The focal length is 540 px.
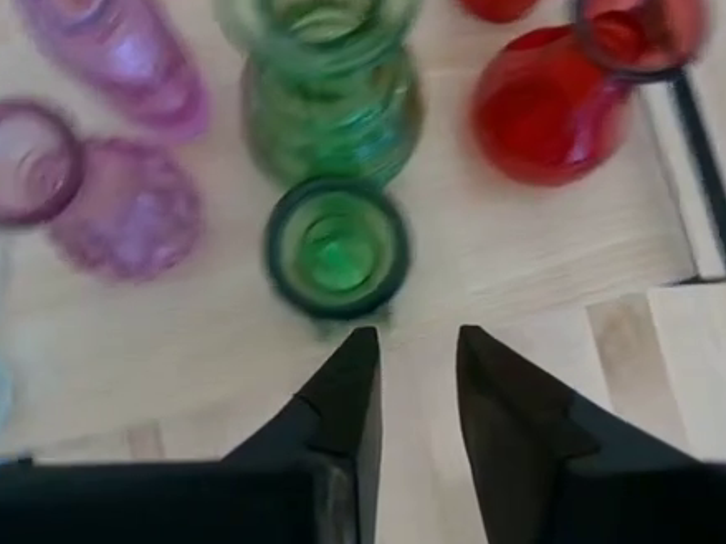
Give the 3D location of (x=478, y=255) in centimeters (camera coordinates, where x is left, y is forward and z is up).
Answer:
(-5.7, 26.4, 0.8)

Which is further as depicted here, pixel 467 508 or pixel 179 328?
pixel 467 508

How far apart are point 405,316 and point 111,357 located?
0.467 ft

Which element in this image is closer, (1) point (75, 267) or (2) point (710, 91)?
(1) point (75, 267)

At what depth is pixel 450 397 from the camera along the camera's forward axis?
1.344ft

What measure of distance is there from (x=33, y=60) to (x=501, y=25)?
9.27 inches

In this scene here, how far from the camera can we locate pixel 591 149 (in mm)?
229

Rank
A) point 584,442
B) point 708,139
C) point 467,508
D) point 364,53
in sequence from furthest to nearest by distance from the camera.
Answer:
point 467,508, point 708,139, point 364,53, point 584,442

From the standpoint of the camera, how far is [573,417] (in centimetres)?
6.9

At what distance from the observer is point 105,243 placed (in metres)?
0.183

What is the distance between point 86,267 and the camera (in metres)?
0.195

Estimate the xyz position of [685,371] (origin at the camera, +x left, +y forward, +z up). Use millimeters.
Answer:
(-250, 416, -77)

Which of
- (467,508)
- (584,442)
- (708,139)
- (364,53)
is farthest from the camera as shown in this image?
(467,508)

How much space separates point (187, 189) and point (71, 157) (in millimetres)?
61

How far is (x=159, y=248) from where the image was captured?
204mm

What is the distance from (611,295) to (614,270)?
0.012m

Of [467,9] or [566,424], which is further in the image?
[467,9]

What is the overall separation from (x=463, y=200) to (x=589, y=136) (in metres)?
0.065

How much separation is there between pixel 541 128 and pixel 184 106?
0.150 m

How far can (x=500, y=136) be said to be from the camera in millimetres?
242

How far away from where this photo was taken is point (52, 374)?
25.3cm

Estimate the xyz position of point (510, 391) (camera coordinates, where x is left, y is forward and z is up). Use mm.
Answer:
(-21, 77, -17)

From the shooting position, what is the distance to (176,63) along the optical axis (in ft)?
0.660
